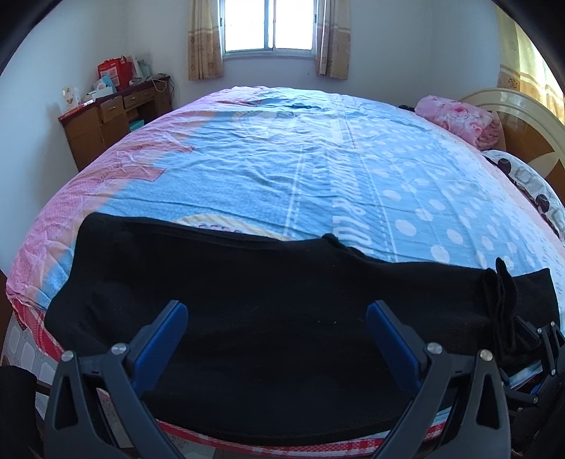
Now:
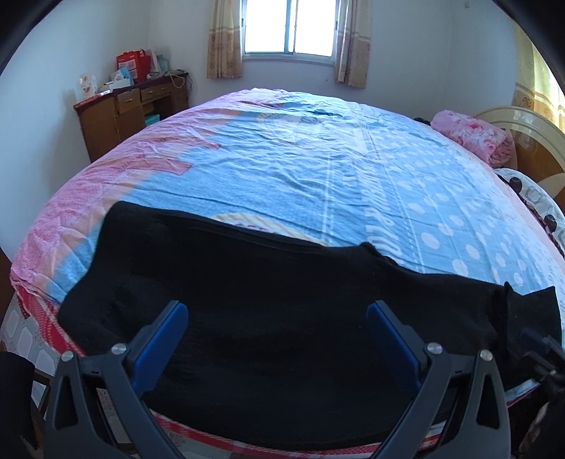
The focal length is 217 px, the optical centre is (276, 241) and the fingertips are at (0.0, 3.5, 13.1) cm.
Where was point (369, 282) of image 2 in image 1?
[330, 275]
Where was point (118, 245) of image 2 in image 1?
[91, 253]
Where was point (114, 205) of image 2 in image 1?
[86, 217]
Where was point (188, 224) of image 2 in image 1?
[151, 230]
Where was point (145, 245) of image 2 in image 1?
[113, 252]
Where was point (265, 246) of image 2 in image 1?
[220, 244]
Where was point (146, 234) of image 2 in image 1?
[114, 242]
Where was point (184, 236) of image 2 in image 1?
[147, 241]
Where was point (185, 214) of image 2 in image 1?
[150, 220]
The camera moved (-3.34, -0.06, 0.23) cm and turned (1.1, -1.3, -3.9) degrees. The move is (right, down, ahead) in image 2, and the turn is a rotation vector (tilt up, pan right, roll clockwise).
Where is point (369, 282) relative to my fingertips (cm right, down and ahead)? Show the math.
Same point in image 1: (330, 275)
Lens distortion: too large to triangulate
Estimated depth ≈ 17.2 cm
Right of the camera ≈ 8.0 cm
Down from the camera ≈ 3.6 cm
Offset = (right, down, depth) - fingertips = (8.0, 3.6, 17.2) - (0.0, 3.5, 13.1) = (8.0, 0.1, 4.1) cm
Between the fingers? no
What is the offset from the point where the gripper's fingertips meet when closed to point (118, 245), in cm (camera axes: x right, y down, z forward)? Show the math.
Same point in image 1: (91, 253)
Lens distortion: too large to triangulate
Estimated depth ≈ 14.5 cm
Right of the camera ≈ -13.1 cm
Down from the camera ≈ 0.3 cm
Offset = (right, down, depth) - fingertips = (-13.1, 0.3, 14.5) - (0.0, 3.5, 13.1) = (-13.1, -3.2, 1.4) cm
Between the fingers? no
